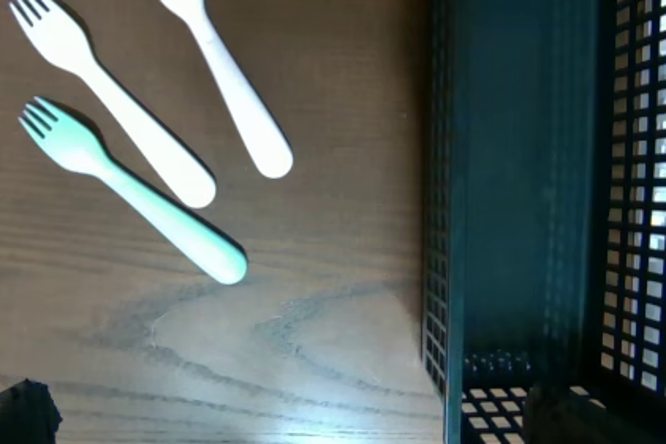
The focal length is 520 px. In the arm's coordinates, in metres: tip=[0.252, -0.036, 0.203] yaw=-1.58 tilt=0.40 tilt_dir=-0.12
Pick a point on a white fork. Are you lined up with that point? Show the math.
White fork: pixel (52, 30)
Where the gripper would land: (265, 263)
Offset right in the image ≈ -0.121 m
Offset up in the image ≈ 0.133 m
Image right, in the arm's axes = (cos(yaw), sin(yaw)) = (cos(-1.58), sin(-1.58)) = (-0.009, -1.000)
Image up, in the arm's axes = (-sin(yaw), cos(yaw)) = (1.000, -0.009)
Move = offset right × image right + offset up × image up = -0.121 × (-0.009, -1.000) + 0.133 × (1.000, -0.009) = (0.134, 0.120) m
New position = tip + move = (0.252, -0.036) + (0.134, 0.120) = (0.386, 0.084) m
Length of the move = √(0.134² + 0.120²) = 0.180 m
Lined up (within 0.02 m)? 0.180 ≥ 0.02, so no
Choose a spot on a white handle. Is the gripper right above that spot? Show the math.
White handle: pixel (170, 157)
Where the gripper would land: (265, 263)
Offset right in the image ≈ -0.057 m
Offset up in the image ≈ 0.062 m
Image right, in the arm's axes = (cos(yaw), sin(yaw)) = (cos(-1.58), sin(-1.58)) = (-0.009, -1.000)
Image up, in the arm's axes = (-sin(yaw), cos(yaw)) = (1.000, -0.009)
Move = offset right × image right + offset up × image up = -0.057 × (-0.009, -1.000) + 0.062 × (1.000, -0.009) = (0.063, 0.056) m
New position = tip + move = (0.252, -0.036) + (0.063, 0.056) = (0.315, 0.020) m
Length of the move = √(0.063² + 0.056²) = 0.084 m
Lined up (within 0.02 m)? 0.084 ≥ 0.02, so no
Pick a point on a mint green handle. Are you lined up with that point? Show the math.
Mint green handle: pixel (219, 258)
Where the gripper would land: (265, 263)
Offset right in the image ≈ -0.028 m
Offset up in the image ≈ 0.004 m
Image right, in the arm's axes = (cos(yaw), sin(yaw)) = (cos(-1.58), sin(-1.58)) = (-0.009, -1.000)
Image up, in the arm's axes = (-sin(yaw), cos(yaw)) = (1.000, -0.009)
Move = offset right × image right + offset up × image up = -0.028 × (-0.009, -1.000) + 0.004 × (1.000, -0.009) = (0.004, 0.028) m
New position = tip + move = (0.252, -0.036) + (0.004, 0.028) = (0.256, -0.008) m
Length of the move = √(0.004² + 0.028²) = 0.028 m
Lined up (within 0.02 m)? 0.028 ≥ 0.02, so no
